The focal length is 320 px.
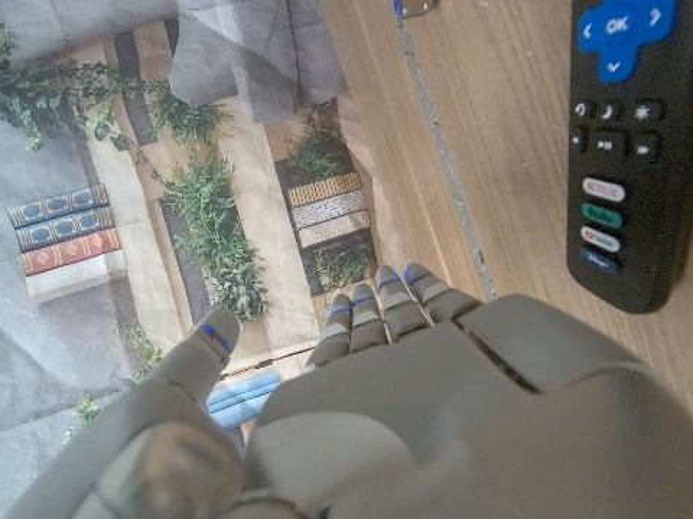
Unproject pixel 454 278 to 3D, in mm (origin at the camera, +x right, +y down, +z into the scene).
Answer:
(121, 20, 358)

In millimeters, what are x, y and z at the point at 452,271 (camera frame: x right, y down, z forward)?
(118, 13, 354)

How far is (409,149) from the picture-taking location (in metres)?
0.359

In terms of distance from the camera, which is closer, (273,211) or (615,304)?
(615,304)

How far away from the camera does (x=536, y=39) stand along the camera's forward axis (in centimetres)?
14.9

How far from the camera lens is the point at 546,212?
7.13 inches

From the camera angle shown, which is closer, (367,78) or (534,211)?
(534,211)

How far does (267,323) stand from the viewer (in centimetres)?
51.5

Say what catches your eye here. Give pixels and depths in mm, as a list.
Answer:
- TV remote (643, 144): 99 mm

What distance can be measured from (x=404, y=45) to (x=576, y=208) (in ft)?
0.707

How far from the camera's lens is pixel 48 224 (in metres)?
0.497

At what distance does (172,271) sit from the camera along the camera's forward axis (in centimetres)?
51.0

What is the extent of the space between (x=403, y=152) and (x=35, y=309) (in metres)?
0.575

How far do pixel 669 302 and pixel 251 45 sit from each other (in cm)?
61.1

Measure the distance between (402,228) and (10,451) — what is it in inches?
25.83

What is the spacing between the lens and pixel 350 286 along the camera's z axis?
0.528 metres

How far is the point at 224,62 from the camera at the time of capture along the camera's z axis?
1.734 feet

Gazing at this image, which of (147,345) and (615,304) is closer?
(615,304)
